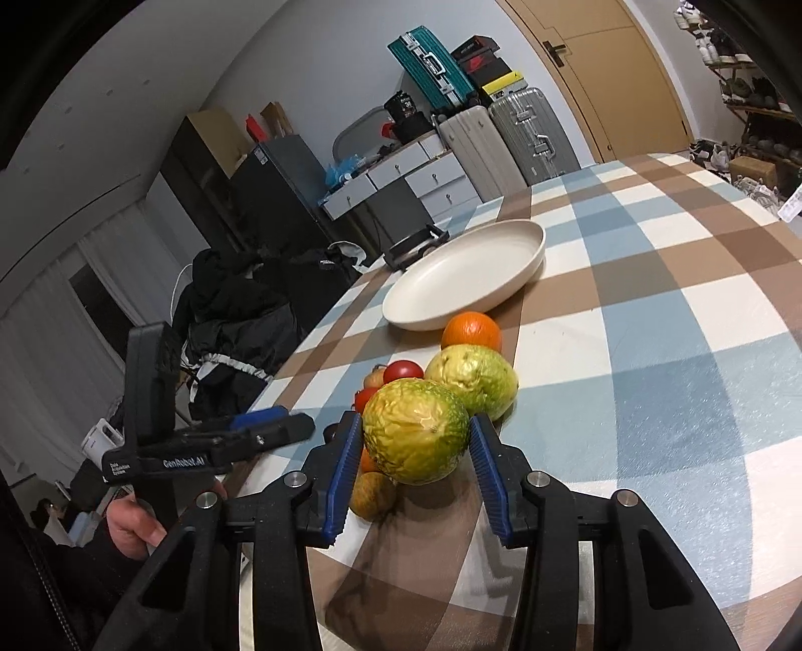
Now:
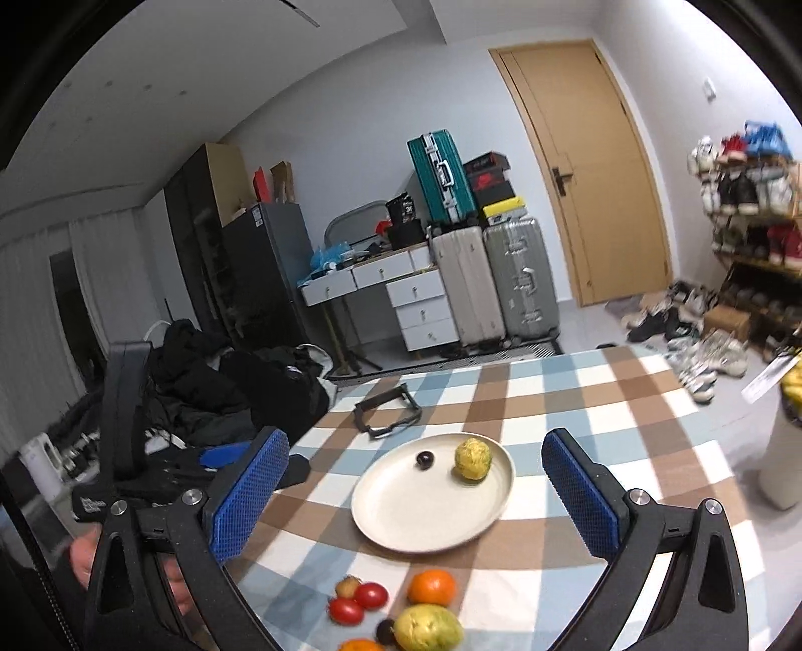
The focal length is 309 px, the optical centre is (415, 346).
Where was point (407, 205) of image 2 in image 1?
[405, 100]
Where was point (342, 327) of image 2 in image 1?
[373, 234]
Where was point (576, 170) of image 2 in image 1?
[568, 41]
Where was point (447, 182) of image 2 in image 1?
[439, 70]
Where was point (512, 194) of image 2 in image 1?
[507, 70]
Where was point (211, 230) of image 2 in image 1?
[218, 188]
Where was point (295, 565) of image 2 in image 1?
[331, 389]
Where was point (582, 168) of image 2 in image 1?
[573, 38]
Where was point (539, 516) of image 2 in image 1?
[583, 266]
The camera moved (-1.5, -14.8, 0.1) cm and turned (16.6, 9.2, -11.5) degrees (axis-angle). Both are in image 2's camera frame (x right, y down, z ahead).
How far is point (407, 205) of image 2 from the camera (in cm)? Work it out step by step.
In image 1: (405, 100)
Lens distortion: too large to triangulate
Depth ≈ 176.3 cm
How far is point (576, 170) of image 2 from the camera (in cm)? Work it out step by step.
In image 1: (568, 41)
Lens distortion: too large to triangulate
Depth ≈ 176.1 cm
